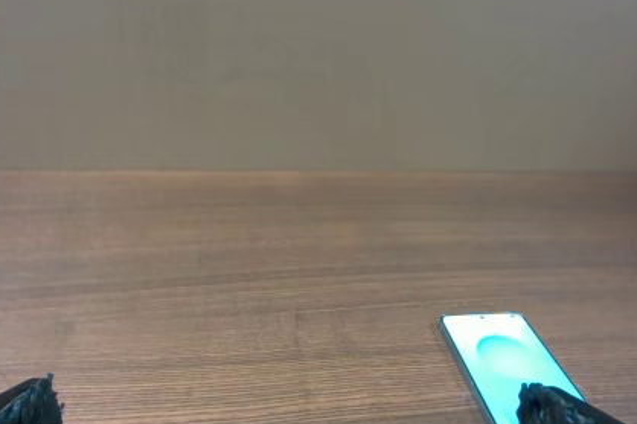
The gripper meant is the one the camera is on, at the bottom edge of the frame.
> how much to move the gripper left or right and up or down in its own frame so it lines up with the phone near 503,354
To line the gripper up with the phone near 503,354 in its own frame, it should move 5.8 in right and 6.5 in down.
